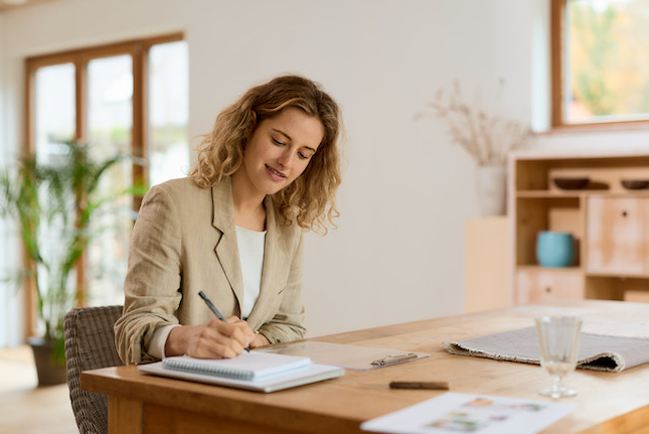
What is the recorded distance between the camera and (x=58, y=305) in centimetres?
608

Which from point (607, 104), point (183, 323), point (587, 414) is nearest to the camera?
point (587, 414)

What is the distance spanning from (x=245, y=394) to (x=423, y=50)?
3932 mm

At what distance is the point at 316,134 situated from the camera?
2261 mm

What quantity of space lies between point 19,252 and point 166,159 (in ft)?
6.23

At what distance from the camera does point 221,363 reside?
1516 mm

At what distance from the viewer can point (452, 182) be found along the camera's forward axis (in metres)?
4.94

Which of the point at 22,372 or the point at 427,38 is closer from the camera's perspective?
the point at 427,38

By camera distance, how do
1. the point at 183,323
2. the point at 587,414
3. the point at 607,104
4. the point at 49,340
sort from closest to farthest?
the point at 587,414, the point at 183,323, the point at 607,104, the point at 49,340

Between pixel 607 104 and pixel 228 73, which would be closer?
pixel 607 104

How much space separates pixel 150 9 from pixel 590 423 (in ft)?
18.9

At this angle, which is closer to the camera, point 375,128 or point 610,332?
point 610,332

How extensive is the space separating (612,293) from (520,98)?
45.6 inches

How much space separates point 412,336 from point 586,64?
3068 mm

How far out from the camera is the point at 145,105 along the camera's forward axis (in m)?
6.86

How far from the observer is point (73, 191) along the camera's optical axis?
19.8 ft

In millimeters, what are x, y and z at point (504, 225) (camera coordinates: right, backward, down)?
(946, -4501, 42)

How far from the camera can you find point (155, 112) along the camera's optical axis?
6.81 metres

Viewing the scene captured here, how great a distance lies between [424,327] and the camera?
2.25m

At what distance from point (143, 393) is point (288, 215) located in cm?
96

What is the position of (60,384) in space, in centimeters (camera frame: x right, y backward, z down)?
(-179, -586, 114)

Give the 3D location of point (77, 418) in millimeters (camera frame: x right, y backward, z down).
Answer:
(-621, -2166, 507)

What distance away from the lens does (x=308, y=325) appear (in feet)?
18.4
